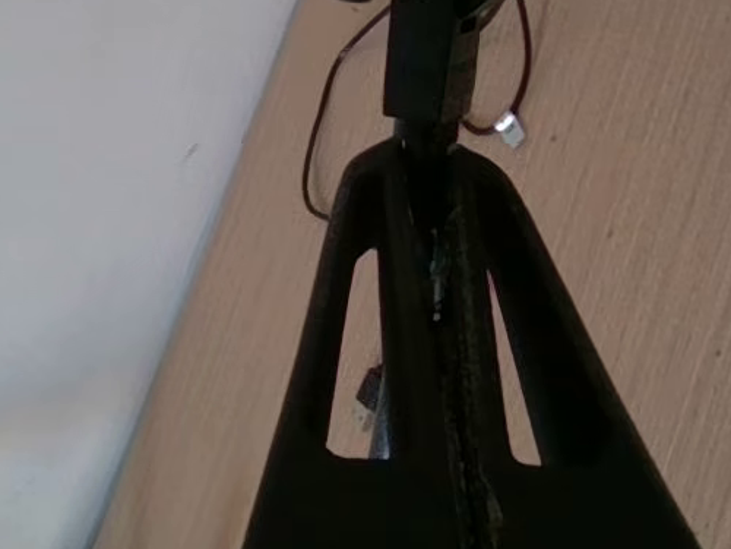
How much more depth does the point at (222,357) have than the point at (510,132)? [cm]
I'd say 11.3cm.
How much more depth does the point at (155,385) have than the point at (578,109)? [cm]
I'd say 17.7cm.
i need the depth for the point at (225,145)
[cm]
Depth: 58.9cm.
At what distance from the camera does the point at (284,252) appear? [cm]
54.4cm, roughly.
